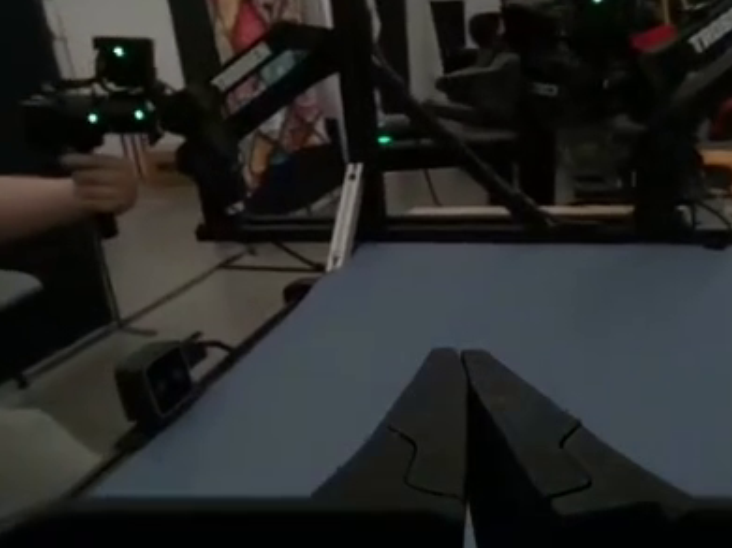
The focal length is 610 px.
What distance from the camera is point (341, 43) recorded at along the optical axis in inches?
28.58

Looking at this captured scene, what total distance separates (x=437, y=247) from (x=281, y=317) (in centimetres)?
23.4

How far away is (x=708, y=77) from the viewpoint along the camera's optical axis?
62.3 centimetres

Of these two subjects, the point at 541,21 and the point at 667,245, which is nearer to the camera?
the point at 541,21

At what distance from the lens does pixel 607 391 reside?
1.384 ft

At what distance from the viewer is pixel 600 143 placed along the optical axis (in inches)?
26.44

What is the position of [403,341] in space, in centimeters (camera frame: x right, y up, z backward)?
(3.3, -5.9, -53.0)

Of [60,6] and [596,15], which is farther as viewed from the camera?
[60,6]

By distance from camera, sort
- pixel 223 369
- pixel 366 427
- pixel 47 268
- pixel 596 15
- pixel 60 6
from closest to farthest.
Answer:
pixel 366 427 → pixel 223 369 → pixel 596 15 → pixel 47 268 → pixel 60 6

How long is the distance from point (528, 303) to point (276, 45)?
483 millimetres

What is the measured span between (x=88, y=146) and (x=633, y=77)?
616 millimetres

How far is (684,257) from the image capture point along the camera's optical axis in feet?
2.082

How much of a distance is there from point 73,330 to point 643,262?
2.213 m

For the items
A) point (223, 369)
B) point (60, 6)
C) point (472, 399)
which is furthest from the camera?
point (60, 6)

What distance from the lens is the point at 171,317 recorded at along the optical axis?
2.575m

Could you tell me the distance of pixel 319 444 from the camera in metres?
0.406

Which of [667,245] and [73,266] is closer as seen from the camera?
[667,245]

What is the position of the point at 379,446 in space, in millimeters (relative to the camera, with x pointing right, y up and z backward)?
(2, -20, -70)

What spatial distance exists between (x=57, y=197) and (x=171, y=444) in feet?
1.462

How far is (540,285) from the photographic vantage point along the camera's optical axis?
2.000ft

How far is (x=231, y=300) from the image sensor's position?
2688mm

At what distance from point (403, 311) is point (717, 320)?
27.8cm

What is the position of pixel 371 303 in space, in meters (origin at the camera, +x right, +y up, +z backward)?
(0.007, -0.030, -0.617)
